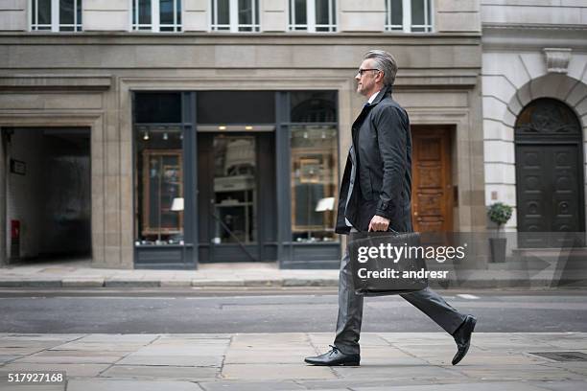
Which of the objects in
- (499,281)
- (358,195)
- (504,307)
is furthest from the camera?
(499,281)

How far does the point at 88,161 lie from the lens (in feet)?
76.2

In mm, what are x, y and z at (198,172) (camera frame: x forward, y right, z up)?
(19266, -2386, 587)

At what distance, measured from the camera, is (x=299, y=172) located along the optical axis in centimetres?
1831

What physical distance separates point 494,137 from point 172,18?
322 inches

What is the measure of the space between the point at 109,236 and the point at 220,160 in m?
3.47

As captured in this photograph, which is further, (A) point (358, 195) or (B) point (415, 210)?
(B) point (415, 210)

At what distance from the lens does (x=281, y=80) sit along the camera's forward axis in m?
18.0

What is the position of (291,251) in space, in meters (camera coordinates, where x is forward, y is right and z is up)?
(17.98, -0.06, -1.31)

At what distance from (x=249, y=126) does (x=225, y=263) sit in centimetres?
354

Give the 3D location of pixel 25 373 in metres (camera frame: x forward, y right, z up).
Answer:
(4.75, -1.65, -1.10)

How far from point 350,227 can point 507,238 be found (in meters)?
13.7

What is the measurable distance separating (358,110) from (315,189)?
2.12 m

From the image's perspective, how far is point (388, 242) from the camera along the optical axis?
504cm

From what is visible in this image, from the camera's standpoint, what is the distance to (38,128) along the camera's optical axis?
18.7m

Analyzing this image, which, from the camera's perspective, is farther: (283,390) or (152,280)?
(152,280)

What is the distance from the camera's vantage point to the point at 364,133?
5383 mm

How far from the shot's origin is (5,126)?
57.9 feet

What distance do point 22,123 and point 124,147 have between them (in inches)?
93.6

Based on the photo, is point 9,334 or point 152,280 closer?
point 9,334

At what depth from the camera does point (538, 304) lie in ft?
35.0

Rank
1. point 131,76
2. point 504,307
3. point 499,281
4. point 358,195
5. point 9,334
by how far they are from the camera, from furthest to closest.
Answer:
point 131,76, point 499,281, point 504,307, point 9,334, point 358,195

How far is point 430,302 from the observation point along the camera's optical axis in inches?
208
